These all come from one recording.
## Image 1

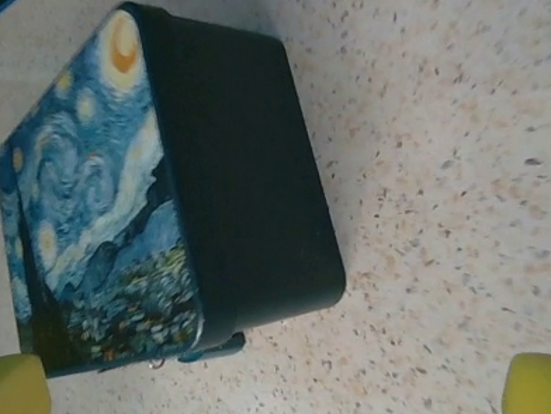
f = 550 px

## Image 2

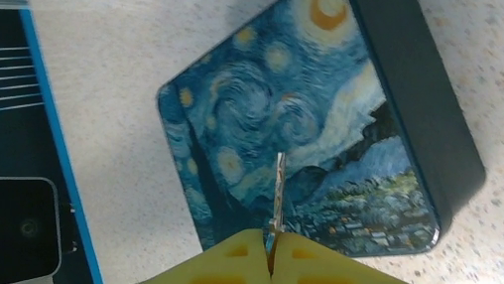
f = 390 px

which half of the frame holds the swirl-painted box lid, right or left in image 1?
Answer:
left
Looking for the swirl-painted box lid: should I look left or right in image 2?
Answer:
right
